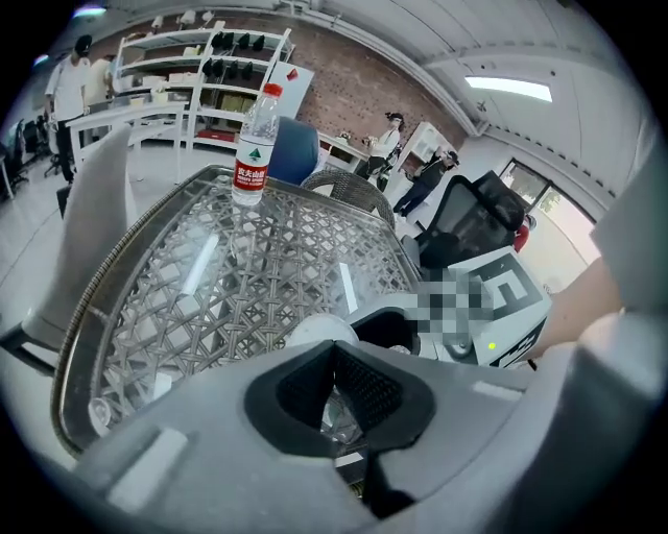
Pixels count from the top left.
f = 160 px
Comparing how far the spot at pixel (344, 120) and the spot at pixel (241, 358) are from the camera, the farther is the spot at pixel (344, 120).
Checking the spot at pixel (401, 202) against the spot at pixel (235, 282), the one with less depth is the spot at pixel (235, 282).
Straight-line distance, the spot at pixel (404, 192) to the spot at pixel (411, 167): two feet.
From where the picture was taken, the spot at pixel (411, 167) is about nine feet away.
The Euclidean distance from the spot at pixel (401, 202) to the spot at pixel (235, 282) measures ten feet.
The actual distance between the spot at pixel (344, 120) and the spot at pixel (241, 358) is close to eleven feet.
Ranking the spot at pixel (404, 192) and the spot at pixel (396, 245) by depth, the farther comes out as the spot at pixel (404, 192).
